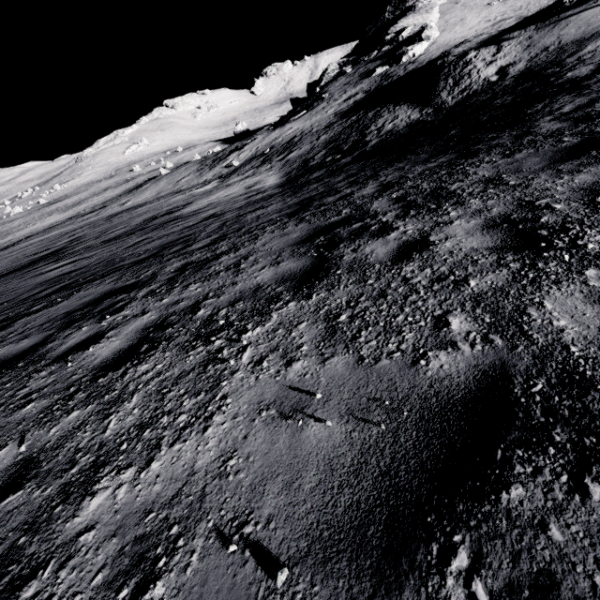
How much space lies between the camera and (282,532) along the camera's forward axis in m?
1.29

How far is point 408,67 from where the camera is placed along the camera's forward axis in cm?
3534

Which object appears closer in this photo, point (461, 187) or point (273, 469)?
point (273, 469)

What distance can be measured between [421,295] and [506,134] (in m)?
7.47

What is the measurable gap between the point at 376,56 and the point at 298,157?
3870 centimetres

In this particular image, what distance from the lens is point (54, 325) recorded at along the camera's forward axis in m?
4.77

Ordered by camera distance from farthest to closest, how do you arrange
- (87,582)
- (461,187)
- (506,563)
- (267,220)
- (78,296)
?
(267,220) > (78,296) > (461,187) > (87,582) > (506,563)

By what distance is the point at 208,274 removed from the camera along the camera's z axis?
4.80 m

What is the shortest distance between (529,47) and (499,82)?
15.0ft

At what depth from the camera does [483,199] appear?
4.09 metres

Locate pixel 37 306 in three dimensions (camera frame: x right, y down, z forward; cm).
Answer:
(-556, 13, 637)

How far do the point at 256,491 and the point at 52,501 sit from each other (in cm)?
131

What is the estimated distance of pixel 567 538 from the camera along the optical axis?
1011 mm

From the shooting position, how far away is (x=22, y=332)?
497 cm

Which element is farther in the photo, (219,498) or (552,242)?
(552,242)

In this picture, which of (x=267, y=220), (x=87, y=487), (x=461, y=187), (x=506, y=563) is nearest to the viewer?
(x=506, y=563)

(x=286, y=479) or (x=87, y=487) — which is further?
(x=87, y=487)

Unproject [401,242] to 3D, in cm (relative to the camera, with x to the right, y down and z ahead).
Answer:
(123, -70, 363)

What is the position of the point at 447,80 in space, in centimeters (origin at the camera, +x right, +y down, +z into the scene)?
(960, -1429, 1950)

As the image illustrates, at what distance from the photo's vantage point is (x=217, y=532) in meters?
1.36

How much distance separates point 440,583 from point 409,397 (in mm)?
798

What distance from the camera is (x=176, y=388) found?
239 cm

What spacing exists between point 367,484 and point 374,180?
308 inches
